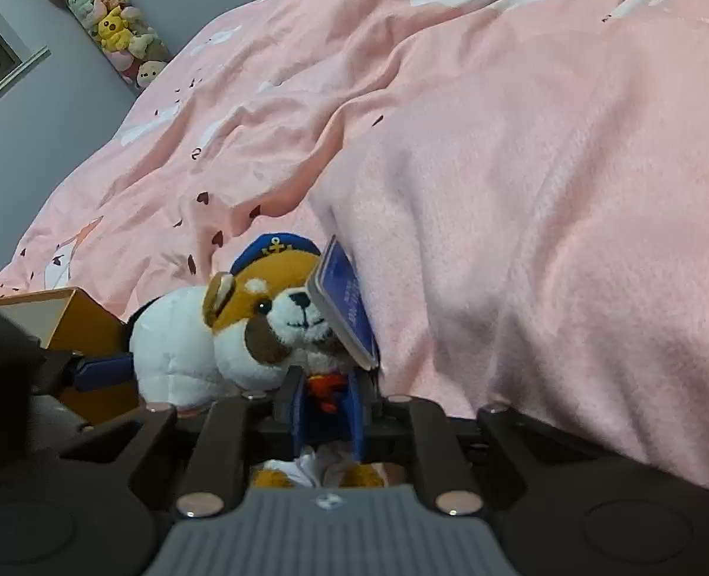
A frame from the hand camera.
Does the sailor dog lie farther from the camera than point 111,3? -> No.
